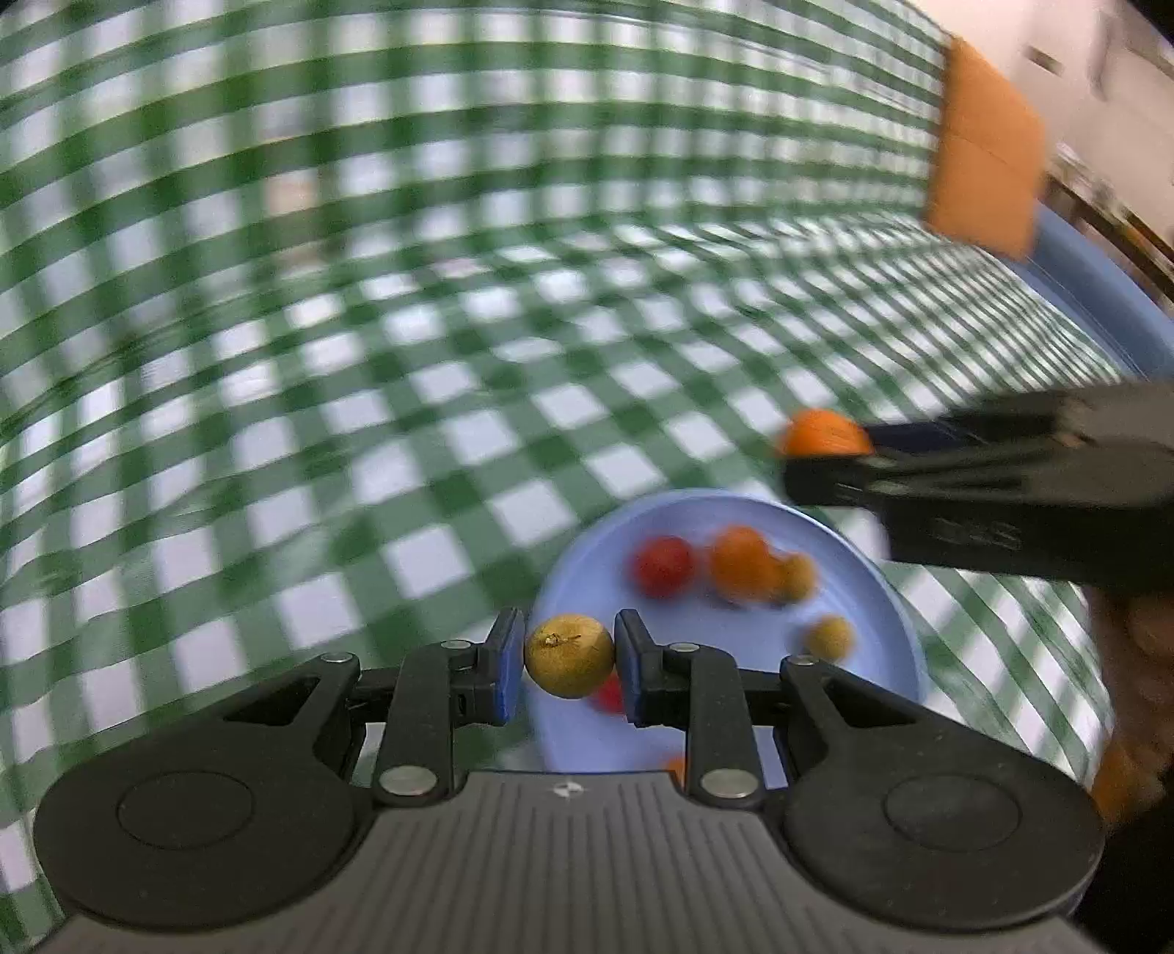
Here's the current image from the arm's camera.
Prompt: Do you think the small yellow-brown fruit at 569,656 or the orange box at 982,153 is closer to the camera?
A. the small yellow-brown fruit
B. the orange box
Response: A

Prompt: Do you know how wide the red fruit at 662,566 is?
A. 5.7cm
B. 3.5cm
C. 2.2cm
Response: B

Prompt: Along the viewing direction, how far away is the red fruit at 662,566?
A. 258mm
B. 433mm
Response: A

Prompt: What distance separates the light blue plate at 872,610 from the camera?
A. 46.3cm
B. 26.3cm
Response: B

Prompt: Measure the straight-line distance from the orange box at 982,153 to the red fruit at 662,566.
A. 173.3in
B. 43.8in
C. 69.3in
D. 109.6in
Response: B

